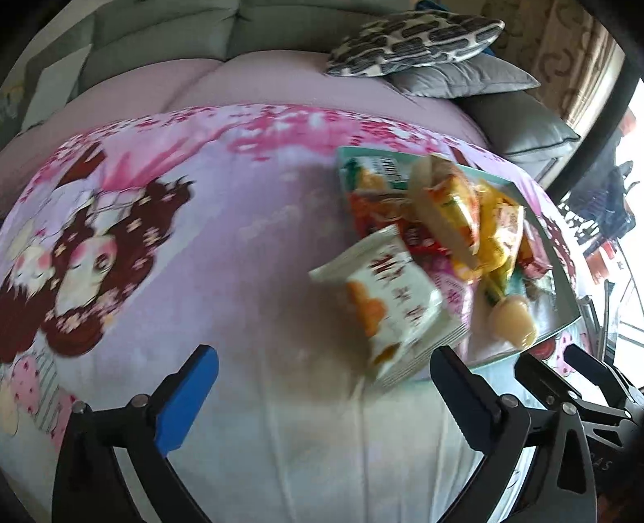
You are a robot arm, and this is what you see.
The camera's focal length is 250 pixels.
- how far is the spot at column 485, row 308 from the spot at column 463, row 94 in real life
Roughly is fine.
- 56 cm.
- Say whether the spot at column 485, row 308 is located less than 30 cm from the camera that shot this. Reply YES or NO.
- YES.
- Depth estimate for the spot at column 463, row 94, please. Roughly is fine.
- 45 cm.
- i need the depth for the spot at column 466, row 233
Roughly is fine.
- 14 cm.
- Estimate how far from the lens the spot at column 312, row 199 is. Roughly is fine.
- 23 cm.
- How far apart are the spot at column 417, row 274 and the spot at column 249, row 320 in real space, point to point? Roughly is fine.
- 12 cm.
